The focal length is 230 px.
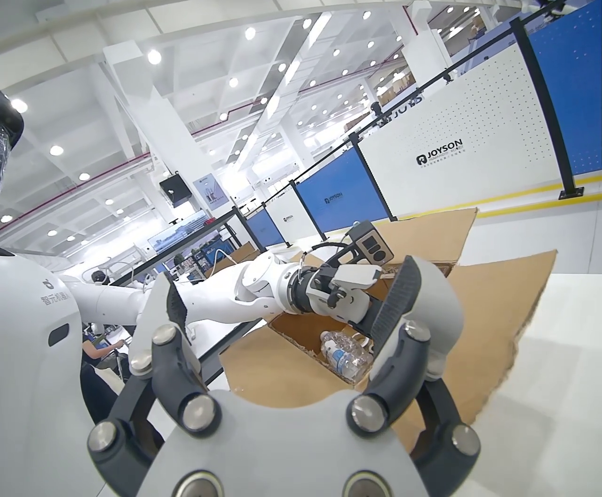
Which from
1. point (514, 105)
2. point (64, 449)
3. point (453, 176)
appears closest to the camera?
point (64, 449)

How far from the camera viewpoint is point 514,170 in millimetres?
1622

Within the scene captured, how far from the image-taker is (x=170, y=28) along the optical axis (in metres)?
3.56

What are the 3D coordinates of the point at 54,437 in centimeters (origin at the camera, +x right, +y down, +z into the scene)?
(-34.4, 26.8, 29.8)

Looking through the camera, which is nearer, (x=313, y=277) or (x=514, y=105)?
(x=313, y=277)

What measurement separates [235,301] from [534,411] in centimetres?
43.6

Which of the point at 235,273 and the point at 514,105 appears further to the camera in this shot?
the point at 514,105

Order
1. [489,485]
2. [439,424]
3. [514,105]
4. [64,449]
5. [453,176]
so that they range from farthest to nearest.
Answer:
[453,176] > [514,105] > [64,449] > [489,485] > [439,424]

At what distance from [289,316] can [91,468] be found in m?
0.41

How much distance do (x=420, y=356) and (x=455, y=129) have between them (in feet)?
7.65

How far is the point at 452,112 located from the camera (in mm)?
1696

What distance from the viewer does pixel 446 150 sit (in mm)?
1880

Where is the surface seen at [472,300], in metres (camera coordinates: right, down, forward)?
(0.228, 0.063, 0.283)

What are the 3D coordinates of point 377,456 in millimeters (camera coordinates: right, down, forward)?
(20, 48, 52)

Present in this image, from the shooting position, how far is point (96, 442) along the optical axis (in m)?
0.06

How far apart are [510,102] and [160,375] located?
2303 mm

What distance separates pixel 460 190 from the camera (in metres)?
1.98

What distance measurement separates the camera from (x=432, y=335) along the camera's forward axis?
7.4 cm

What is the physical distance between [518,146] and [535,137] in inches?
4.45

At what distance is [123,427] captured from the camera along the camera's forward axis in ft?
0.21

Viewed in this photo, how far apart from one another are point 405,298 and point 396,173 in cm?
256.8

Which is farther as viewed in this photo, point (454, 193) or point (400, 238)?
point (454, 193)

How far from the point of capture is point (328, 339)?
497 mm
